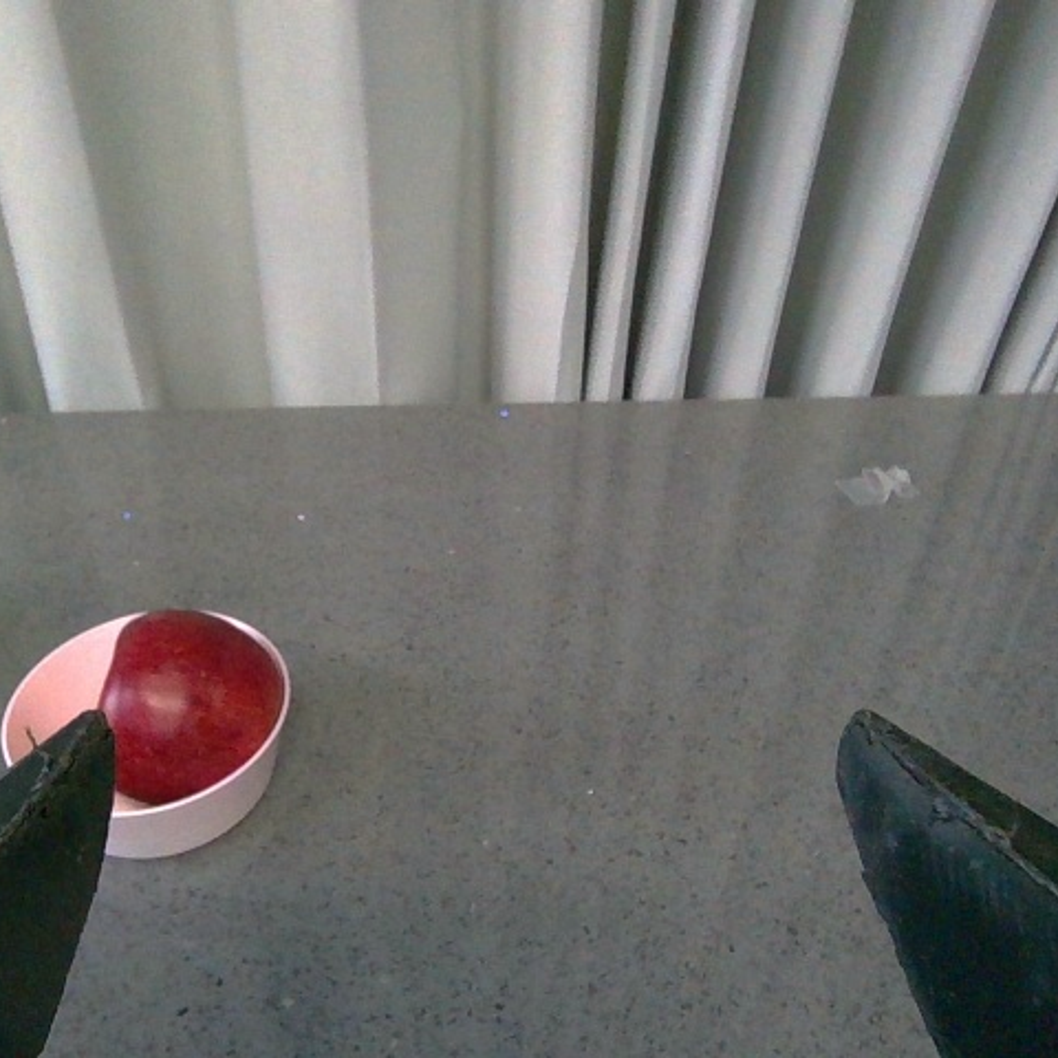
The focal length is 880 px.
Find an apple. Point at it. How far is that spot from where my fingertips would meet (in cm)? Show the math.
Where the fingertips would meet: at (473, 736), depth ≈ 10.0 cm
Apple: at (195, 693), depth ≈ 34.5 cm
Forward = object depth − fingertip depth = 34.5 − 10.0 = 24.5 cm
Right of the fingertips ≈ -9.0 cm
Down from the fingertips ≈ 3.8 cm
Distance = √(forward² + right² + down²) = √(24.5² + (-9.0)² + 3.8²) = 26.4 cm
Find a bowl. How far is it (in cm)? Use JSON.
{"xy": [62, 684], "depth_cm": 41.3}
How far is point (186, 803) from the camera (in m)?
0.341
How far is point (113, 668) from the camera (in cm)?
35.1
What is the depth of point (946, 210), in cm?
64.7
